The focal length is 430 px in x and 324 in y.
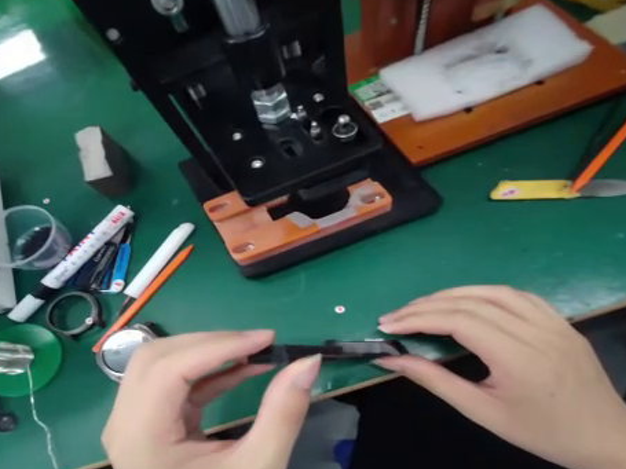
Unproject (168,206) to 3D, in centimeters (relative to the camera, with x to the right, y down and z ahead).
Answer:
(-12.2, -2.9, 35.3)

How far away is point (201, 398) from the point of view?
19.5cm

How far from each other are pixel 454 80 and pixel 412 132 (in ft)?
0.178

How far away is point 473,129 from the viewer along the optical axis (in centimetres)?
32.9

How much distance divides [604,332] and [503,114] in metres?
0.854

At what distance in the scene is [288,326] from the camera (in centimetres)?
28.7

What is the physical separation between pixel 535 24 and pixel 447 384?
323 millimetres

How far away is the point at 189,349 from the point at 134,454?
0.181ft

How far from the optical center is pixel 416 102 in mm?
338

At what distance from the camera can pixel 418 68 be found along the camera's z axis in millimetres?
352

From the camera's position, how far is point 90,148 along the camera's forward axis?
1.162ft

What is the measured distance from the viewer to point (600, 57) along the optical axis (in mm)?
345

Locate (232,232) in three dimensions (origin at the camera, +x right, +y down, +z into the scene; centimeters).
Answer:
(-5.9, -0.1, 30.1)

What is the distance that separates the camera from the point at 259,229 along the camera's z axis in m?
0.300

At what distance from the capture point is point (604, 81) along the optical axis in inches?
13.30

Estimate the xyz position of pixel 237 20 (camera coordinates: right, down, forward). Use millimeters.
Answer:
(-31, -106, 180)
